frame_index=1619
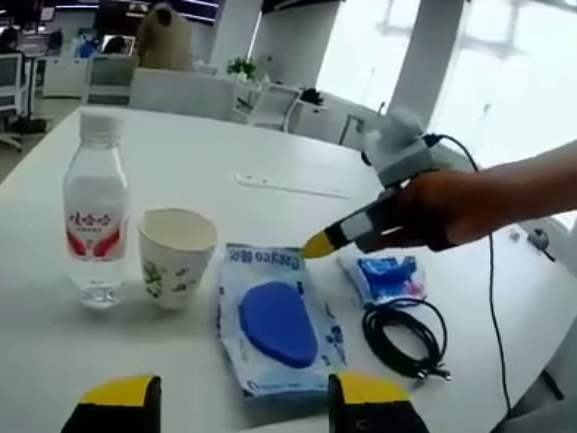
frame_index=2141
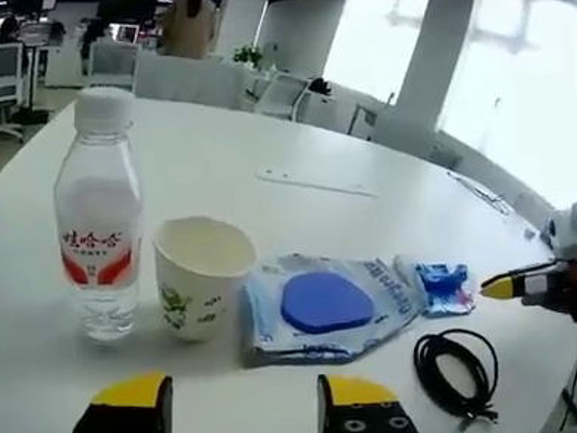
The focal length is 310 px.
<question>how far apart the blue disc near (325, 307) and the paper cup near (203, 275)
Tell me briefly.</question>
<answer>The distance is about 0.5 feet.</answer>
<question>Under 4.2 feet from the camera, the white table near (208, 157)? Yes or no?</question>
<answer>yes</answer>
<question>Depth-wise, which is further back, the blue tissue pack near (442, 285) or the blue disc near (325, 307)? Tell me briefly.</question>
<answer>The blue tissue pack.</answer>
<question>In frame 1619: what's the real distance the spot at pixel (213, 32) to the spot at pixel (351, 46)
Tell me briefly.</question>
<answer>Approximately 9.8 feet.</answer>
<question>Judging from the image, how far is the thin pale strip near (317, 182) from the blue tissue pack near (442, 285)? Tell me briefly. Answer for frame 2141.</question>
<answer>It's about 1.1 feet.</answer>
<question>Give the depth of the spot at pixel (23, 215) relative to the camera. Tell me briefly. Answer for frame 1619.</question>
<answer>Maybe 1.0 feet.</answer>
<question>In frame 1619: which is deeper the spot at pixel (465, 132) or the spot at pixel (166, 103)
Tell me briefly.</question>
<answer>My answer is the spot at pixel (465, 132).</answer>
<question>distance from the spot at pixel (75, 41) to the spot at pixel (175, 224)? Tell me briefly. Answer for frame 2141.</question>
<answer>They're about 19.2 feet apart.</answer>
